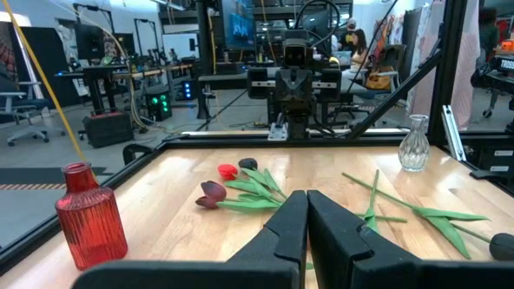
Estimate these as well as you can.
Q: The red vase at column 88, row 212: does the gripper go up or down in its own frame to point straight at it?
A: Down.
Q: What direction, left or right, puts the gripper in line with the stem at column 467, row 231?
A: Right.
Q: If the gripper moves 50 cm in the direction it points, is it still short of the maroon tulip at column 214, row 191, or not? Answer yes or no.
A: No.
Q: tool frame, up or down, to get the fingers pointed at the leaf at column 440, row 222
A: Down.
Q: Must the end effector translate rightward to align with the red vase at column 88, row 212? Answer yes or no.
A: No.
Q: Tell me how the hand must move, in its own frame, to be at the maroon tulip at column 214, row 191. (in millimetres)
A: 119 mm left, 153 mm down and 322 mm forward.
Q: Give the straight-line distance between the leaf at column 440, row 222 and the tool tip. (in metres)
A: 0.363 m.
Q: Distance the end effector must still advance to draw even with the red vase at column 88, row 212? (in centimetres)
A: 17.9 cm.
